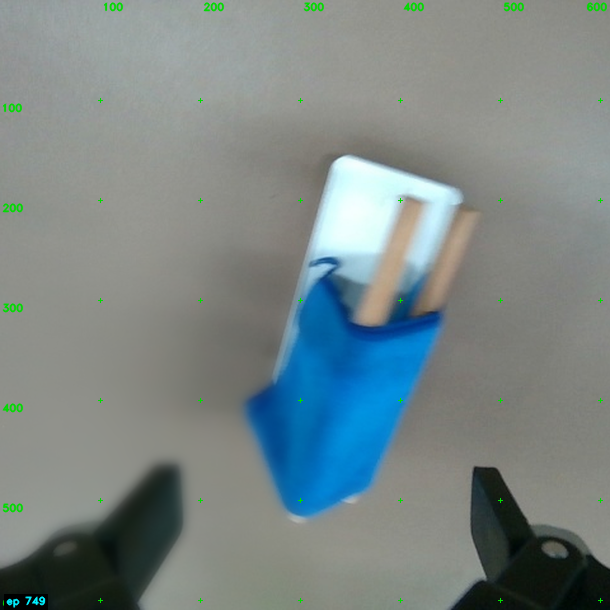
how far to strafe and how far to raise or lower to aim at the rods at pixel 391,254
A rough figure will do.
right by 3 cm / up by 8 cm

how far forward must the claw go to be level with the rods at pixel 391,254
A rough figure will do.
13 cm

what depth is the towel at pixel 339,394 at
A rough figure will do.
32 cm

